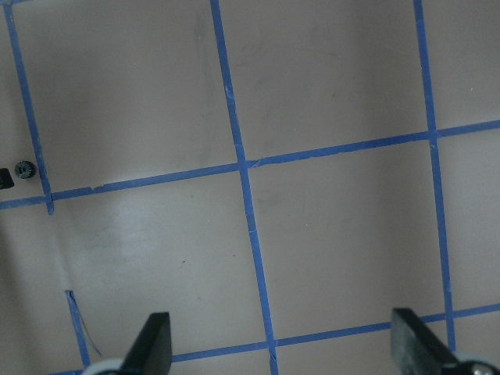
(1) from the fingertips, is the small bearing gear near [25, 169] under 0.91 meters away
(Y/N)
Solution: Y
